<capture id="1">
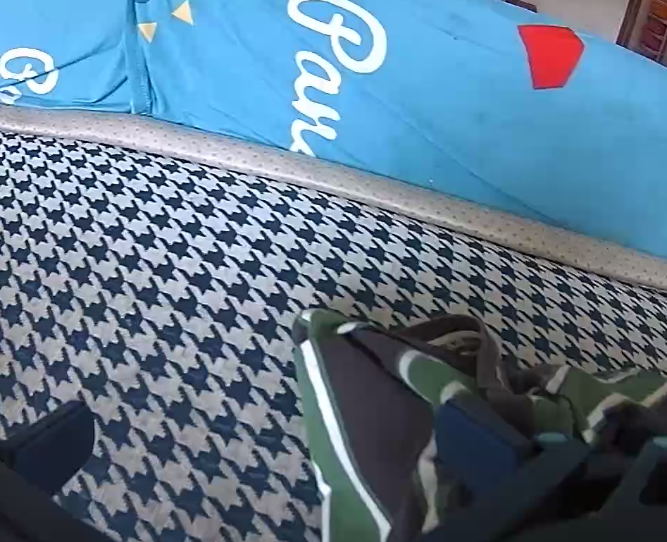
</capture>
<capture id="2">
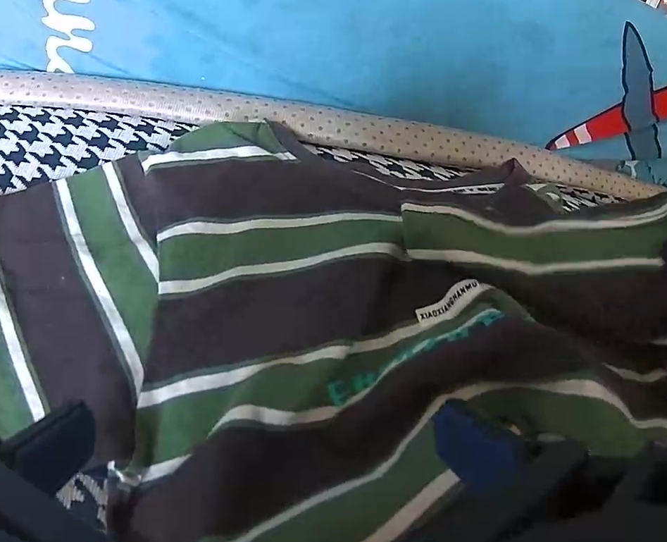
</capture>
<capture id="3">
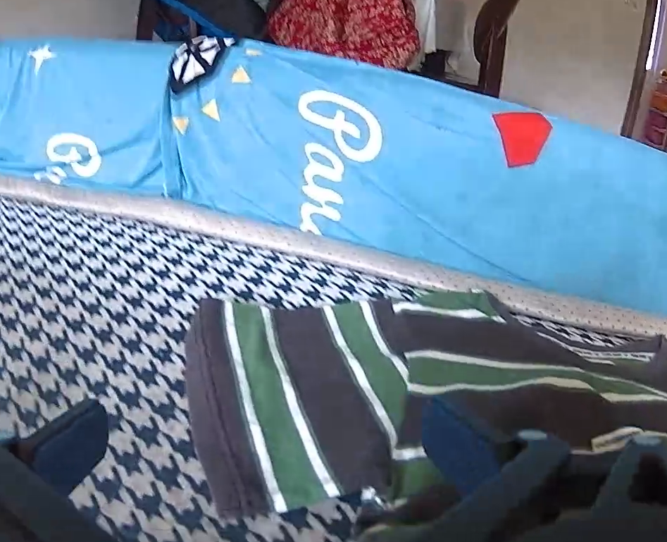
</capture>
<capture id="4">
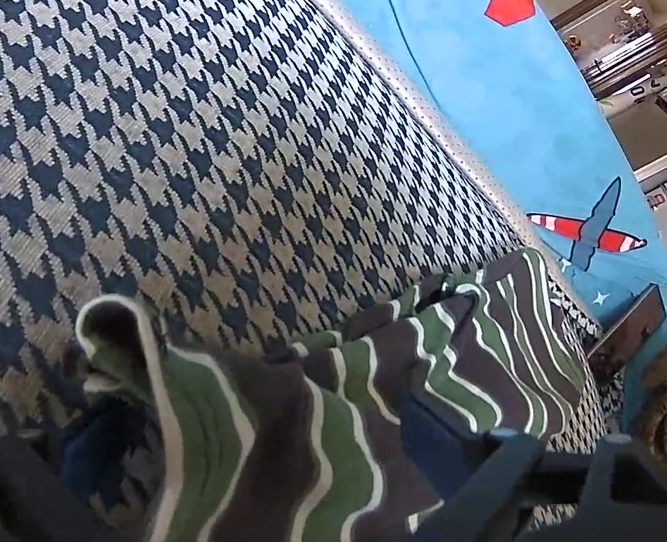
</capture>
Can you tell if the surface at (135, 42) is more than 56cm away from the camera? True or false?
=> false
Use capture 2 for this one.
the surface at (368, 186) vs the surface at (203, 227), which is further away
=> the surface at (368, 186)
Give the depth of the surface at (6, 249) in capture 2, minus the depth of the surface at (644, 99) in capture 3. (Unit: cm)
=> -315.6cm
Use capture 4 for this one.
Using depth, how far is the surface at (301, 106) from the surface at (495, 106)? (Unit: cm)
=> 28.6cm
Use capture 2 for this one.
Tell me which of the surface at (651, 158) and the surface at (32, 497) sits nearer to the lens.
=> the surface at (32, 497)
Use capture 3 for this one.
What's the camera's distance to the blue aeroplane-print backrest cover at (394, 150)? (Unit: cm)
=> 48.0cm
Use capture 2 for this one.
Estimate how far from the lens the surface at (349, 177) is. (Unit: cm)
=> 32.0cm
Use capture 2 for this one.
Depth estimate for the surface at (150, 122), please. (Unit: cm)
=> 33.0cm
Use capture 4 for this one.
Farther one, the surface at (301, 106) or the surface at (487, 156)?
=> the surface at (487, 156)
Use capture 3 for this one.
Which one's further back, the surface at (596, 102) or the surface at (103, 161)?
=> the surface at (596, 102)
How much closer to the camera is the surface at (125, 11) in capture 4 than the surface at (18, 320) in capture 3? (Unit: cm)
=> 9.8cm
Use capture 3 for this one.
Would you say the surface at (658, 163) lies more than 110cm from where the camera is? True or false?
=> false
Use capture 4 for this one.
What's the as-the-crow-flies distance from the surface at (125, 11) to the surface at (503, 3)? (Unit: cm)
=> 38.6cm
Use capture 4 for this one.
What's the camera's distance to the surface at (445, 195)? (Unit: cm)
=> 45.7cm
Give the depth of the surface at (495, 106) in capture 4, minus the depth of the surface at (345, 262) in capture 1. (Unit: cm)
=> 17.8cm
